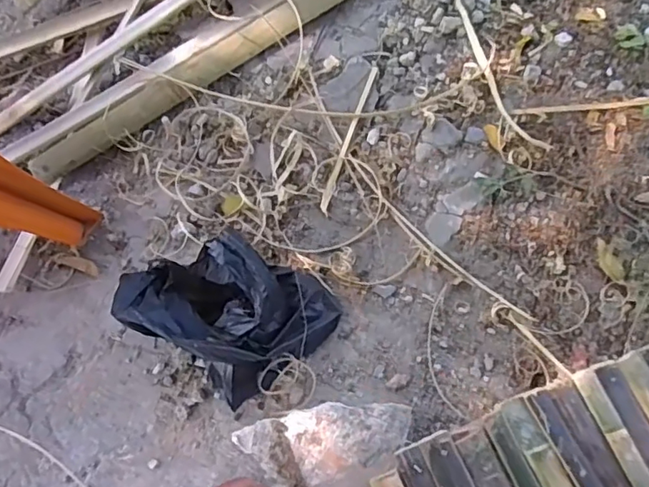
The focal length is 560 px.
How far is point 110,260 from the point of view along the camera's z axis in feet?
2.428

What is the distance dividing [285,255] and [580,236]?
364 millimetres

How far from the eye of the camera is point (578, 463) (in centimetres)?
56.4

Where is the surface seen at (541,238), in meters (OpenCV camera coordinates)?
(0.269, -0.006, 0.702)

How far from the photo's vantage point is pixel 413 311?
0.686 metres

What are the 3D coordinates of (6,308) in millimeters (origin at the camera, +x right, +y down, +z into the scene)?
(-423, 86, 726)

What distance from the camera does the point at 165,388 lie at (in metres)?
0.669

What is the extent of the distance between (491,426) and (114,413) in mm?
432

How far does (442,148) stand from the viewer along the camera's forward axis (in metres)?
0.733

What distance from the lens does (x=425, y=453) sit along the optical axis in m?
0.563

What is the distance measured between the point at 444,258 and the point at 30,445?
552 millimetres

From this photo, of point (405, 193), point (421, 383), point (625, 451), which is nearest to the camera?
point (625, 451)

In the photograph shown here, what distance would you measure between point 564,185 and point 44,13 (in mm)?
798

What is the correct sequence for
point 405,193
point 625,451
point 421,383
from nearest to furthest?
point 625,451 → point 421,383 → point 405,193

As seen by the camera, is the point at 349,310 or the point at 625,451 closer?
the point at 625,451

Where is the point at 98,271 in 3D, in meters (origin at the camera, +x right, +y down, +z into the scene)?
(-0.301, 0.038, 0.732)

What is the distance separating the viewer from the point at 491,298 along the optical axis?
692 millimetres

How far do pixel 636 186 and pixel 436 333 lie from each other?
0.967ft

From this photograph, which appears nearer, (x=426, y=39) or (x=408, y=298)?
(x=408, y=298)

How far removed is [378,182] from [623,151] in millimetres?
294

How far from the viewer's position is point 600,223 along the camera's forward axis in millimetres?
692

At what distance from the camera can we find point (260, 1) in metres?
0.804
